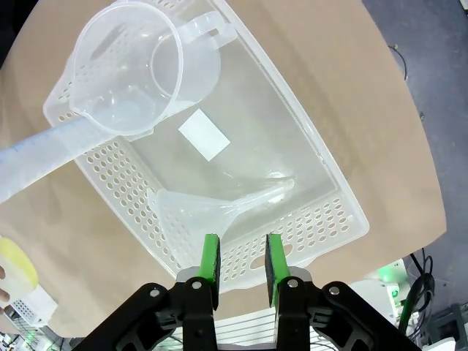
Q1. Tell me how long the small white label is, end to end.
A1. 5.2 centimetres

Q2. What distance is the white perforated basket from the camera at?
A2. 27.7 centimetres

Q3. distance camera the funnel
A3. 32.0 centimetres

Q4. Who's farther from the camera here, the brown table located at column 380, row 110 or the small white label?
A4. The small white label

